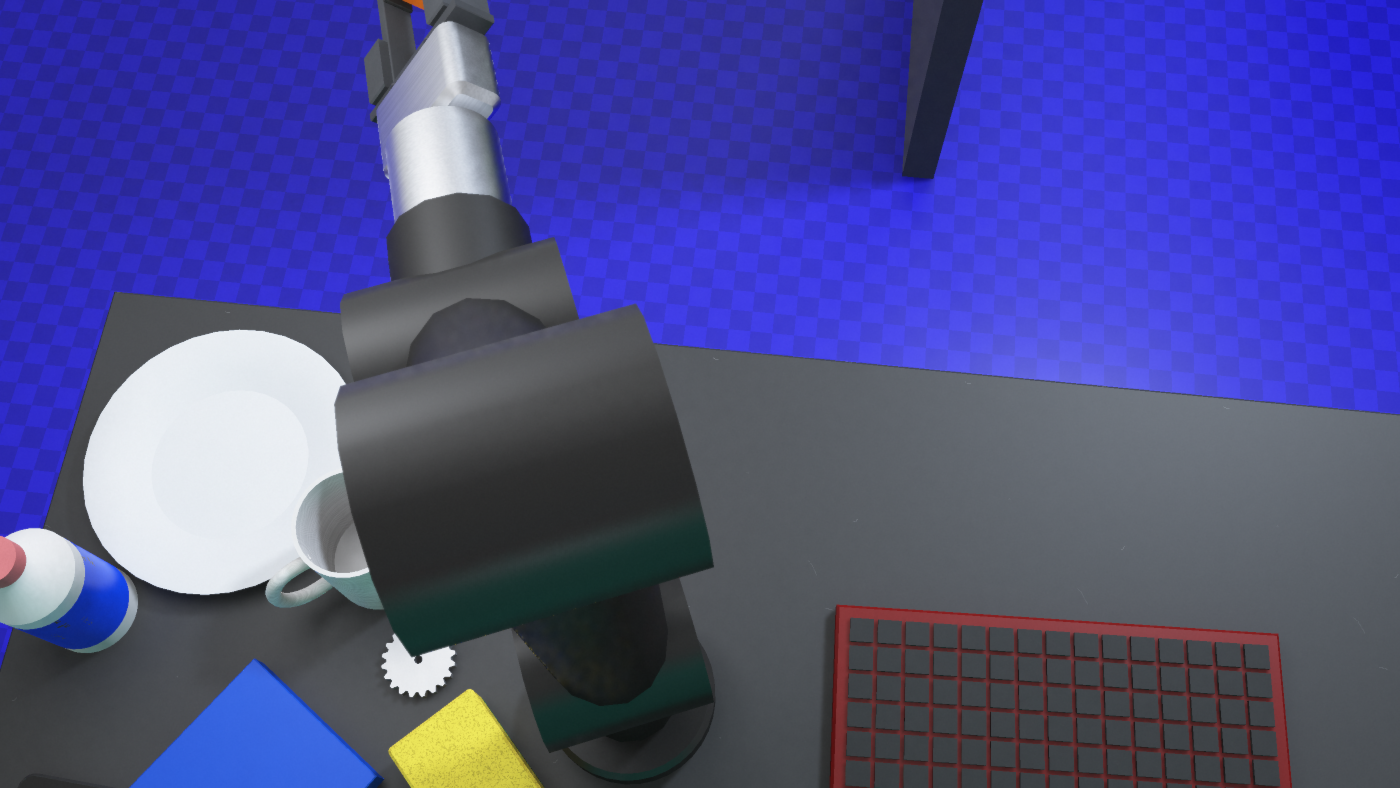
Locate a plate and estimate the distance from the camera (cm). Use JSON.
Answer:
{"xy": [211, 459], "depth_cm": 97.1}

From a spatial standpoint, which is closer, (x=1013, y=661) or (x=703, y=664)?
(x=703, y=664)

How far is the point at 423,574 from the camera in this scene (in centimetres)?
37.0

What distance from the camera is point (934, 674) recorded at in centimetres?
89.1

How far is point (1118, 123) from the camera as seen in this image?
1.92m

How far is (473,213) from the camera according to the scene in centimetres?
58.8

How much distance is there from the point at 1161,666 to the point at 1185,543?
97mm

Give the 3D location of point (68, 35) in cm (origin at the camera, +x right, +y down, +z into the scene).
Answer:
(-96.1, -54.6, 201.0)

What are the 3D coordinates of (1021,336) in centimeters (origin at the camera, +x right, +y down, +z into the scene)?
(43.7, -7.8, 179.7)

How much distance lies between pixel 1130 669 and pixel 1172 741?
0.172 feet

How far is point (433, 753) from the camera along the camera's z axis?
2.806 feet

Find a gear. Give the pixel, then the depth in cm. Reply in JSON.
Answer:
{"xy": [416, 673], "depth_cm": 90.7}

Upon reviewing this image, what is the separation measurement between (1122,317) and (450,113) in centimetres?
136.7

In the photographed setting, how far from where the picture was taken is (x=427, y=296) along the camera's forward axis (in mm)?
550

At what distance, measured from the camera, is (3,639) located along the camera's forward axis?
5.485 ft

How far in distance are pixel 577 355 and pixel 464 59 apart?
30.6cm

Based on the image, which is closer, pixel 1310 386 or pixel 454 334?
pixel 454 334

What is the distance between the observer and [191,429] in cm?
98.0

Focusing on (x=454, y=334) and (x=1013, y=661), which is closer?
(x=454, y=334)
